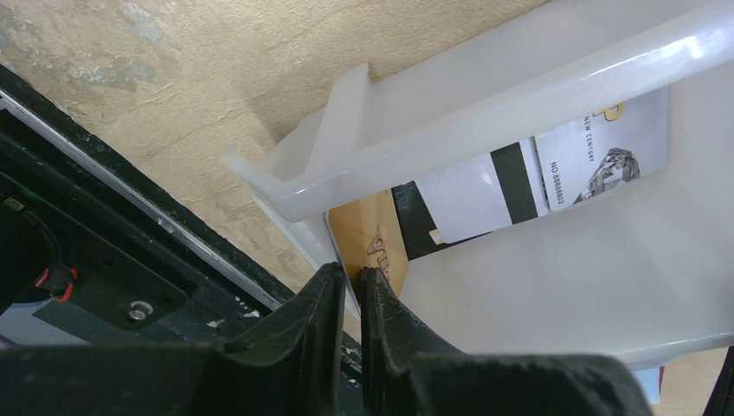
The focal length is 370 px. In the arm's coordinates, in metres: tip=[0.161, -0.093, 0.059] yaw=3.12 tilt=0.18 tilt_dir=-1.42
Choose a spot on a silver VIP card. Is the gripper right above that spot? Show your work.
Silver VIP card: pixel (605, 149)
Where the gripper would land: (353, 271)
Offset right in the picture ≈ 0.106 m
Offset up in the picture ≈ 0.034 m
Picture right, in the arm's axes = (cos(yaw), sin(yaw)) = (cos(3.12), sin(3.12)) = (-1.000, 0.022)
Picture up, in the arm's axes = (-sin(yaw), cos(yaw)) = (-0.022, -1.000)
Move = offset right × picture right + offset up × picture up = 0.106 × (-1.000, 0.022) + 0.034 × (-0.022, -1.000) = (-0.107, -0.032) m
Goal = tip + move = (0.161, -0.093) + (-0.107, -0.032) = (0.054, -0.125) m
Distance to move = √((-0.107)² + (-0.032)²) = 0.112 m
Lined up (within 0.02 m)? 0.112 ≥ 0.02, so no
